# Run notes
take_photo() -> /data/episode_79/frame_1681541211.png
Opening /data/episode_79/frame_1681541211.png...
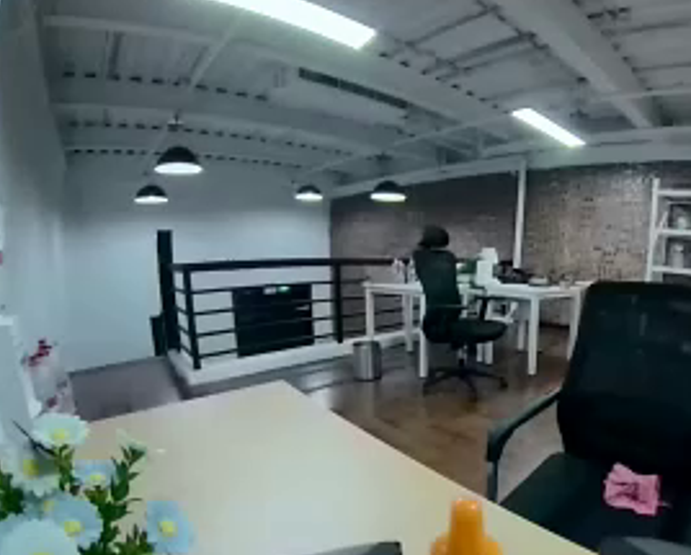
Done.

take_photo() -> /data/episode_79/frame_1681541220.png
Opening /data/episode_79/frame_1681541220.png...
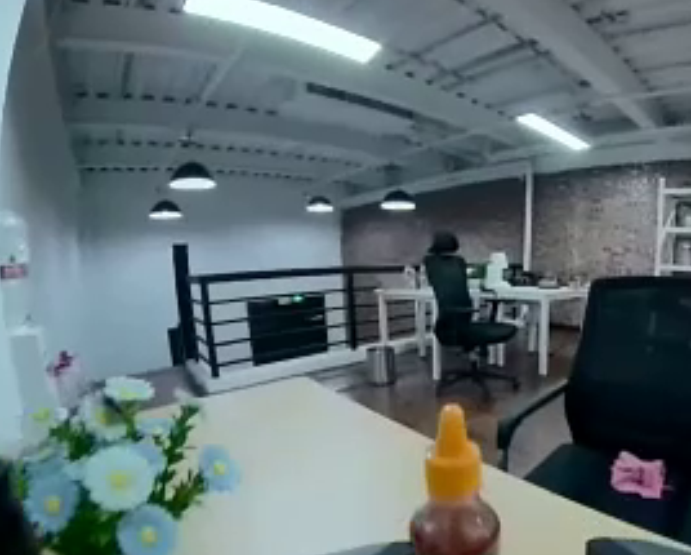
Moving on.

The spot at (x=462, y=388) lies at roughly 2.84m from the camera.
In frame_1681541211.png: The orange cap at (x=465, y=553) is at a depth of 0.14m.
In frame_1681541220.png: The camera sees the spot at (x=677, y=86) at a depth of 2.86m.
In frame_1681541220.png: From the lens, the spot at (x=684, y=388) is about 0.70m away.
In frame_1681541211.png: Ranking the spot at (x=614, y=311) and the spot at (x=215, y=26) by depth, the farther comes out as the spot at (x=215, y=26).
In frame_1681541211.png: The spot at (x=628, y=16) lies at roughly 2.18m from the camera.
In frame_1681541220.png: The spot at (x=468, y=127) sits 4.47m from the camera.
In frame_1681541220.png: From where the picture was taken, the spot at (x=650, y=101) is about 3.10m away.
